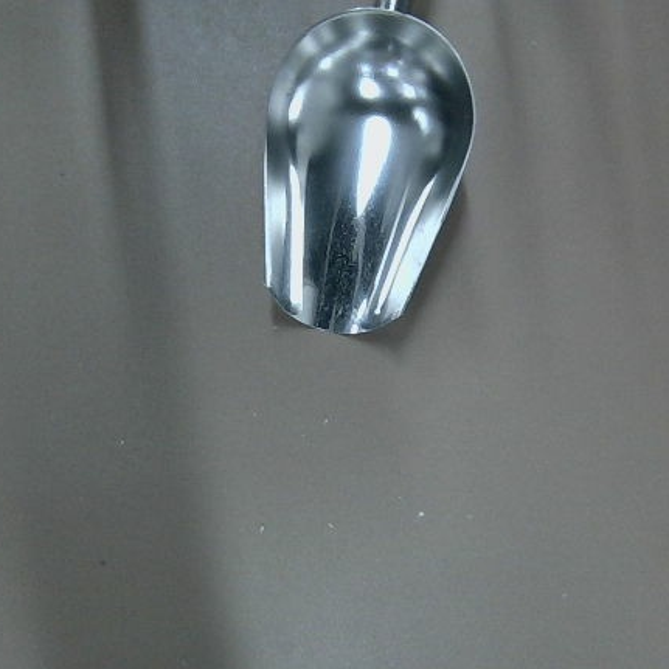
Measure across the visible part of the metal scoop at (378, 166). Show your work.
Real span: about 9.3 cm
Endpoints: (265, 160), (462, 172)
Span in the image = sqrt((462 - 265)^2 + (172 - 160)^2) = 197 px
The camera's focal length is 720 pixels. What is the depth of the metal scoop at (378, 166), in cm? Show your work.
Distance = focal length * real span / span in the image = 720 * 9.3 / 197 = 34.0 cm
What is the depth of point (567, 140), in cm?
37.8
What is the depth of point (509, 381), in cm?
37.1
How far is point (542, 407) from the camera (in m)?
0.371
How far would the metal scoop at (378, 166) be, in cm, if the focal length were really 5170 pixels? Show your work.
Distance = focal length * real span / span in the image = 5170 * 9.3 / 197 = 244.1 cm
